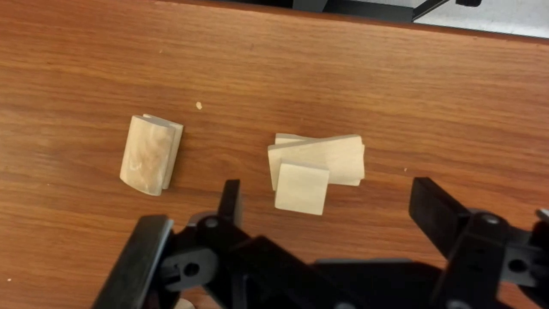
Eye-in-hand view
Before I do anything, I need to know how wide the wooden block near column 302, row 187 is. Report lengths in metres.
For the wooden block near column 302, row 187, the width is 0.034 metres.
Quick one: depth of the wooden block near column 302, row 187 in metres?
The distance from the camera to the wooden block near column 302, row 187 is 0.217 metres.
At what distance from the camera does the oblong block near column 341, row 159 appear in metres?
The distance between the lens and the oblong block near column 341, row 159 is 0.221 metres.
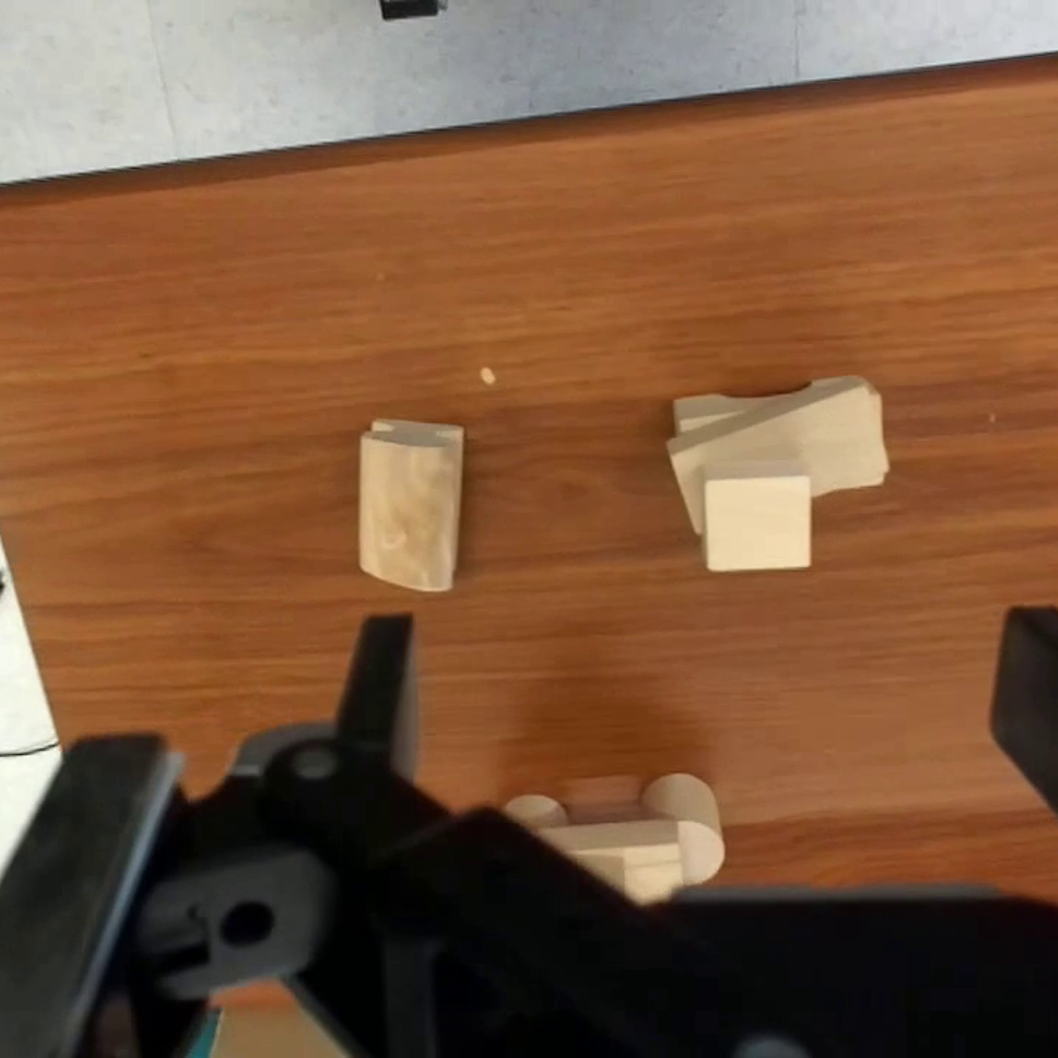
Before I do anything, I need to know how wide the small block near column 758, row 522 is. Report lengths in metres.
For the small block near column 758, row 522, the width is 0.033 metres.
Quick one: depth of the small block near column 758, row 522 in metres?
The distance from the camera to the small block near column 758, row 522 is 0.339 metres.
